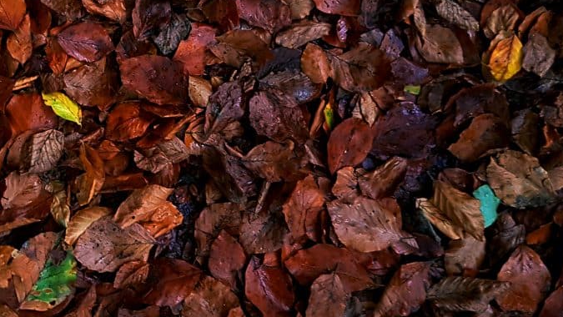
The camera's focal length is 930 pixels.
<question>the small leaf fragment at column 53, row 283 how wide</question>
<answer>Close to 2.9 centimetres.</answer>
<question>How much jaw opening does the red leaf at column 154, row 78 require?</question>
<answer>Close to 3.7 centimetres.</answer>
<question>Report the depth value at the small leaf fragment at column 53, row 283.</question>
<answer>That's 76.0 centimetres.</answer>
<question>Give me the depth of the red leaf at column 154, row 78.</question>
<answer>About 75.6 centimetres.</answer>
